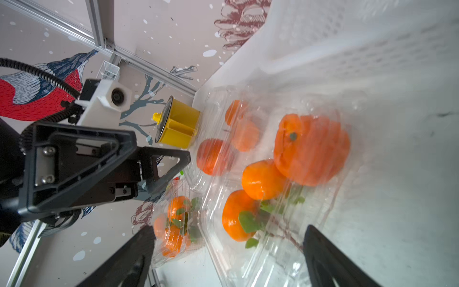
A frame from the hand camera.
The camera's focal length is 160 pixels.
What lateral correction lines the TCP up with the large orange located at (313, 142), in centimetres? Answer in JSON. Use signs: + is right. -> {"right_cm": 8.0}
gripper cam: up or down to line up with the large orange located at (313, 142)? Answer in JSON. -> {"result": "up"}
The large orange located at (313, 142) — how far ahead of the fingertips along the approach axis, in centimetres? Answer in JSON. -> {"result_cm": 7.5}
